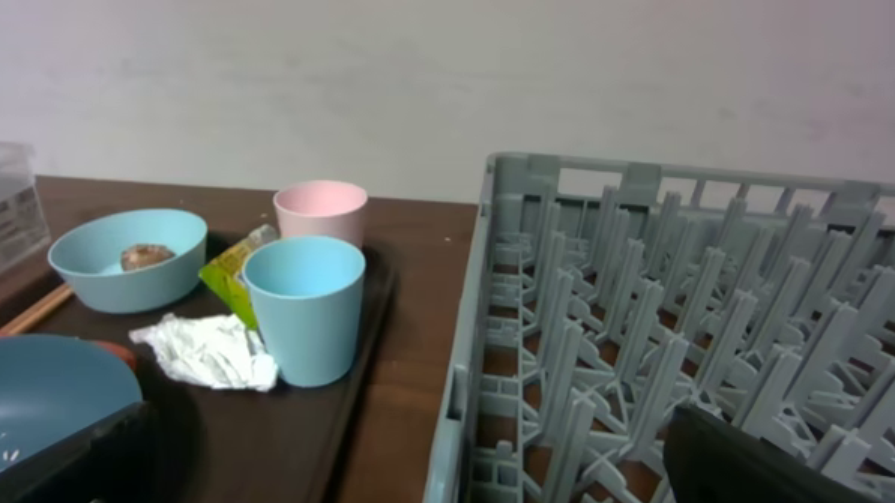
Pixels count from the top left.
1. L/R offset to the small light-blue bowl at (116,292) from the tips? A rough figure will do.
9 in left
2. L/R offset to the large blue dish at (36,385) from the tips? A rough figure will do.
9 in left
3. Given the gripper's current pointing direction, how far ahead of the fingertips is the large blue dish at (36,385)? A rough figure will do.
6 in
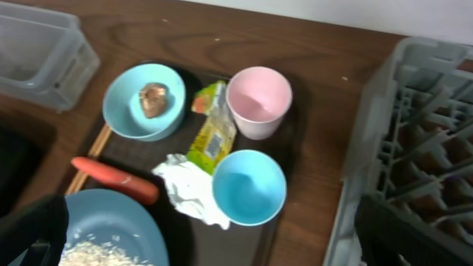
4. L/R offset to the pink cup from the tips? A rough figure will do.
2 in right
5. L/R offset to the small light-blue bowl at (127,121) from the tips? A rough figure will do.
5 in left
6. Given the gripper's current pointing direction, how far ahead of the fingertips is the small light-blue bowl at (127,121)? A rough figure will do.
12 in
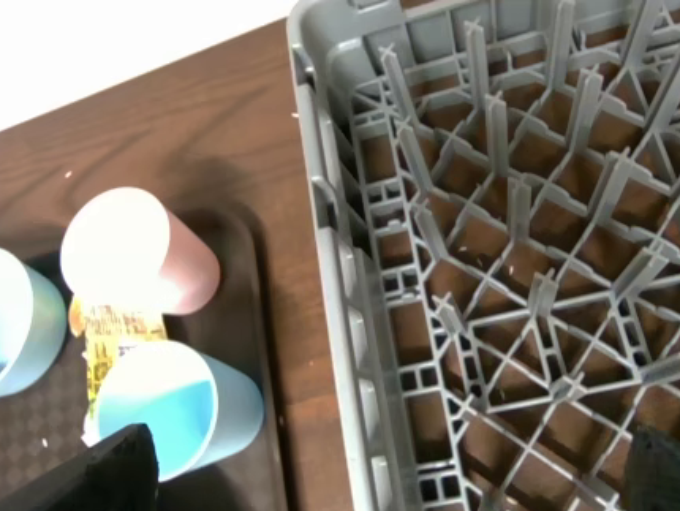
7. L/R offset to the grey rack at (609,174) from the tips? A rough figure will do.
4 in right
8. Given the gripper's current pointing direction, how far ahead of the fingertips is the grey rack? A rough figure will do.
8 in
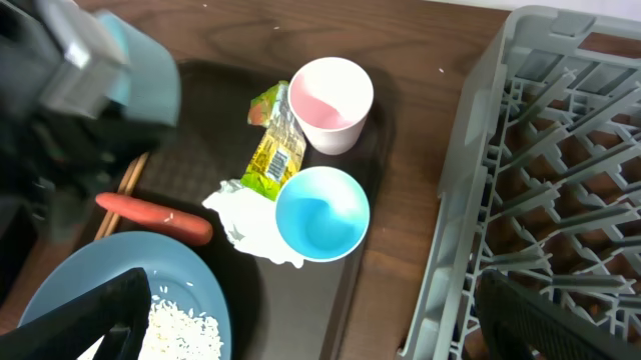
9. L/R offset to the grey rack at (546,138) from the tips? A rough figure will do.
7 in right
10. Given the gripper's current pointing direction, how far ahead of the fingertips is the grey rack? A rough figure will do.
7 in
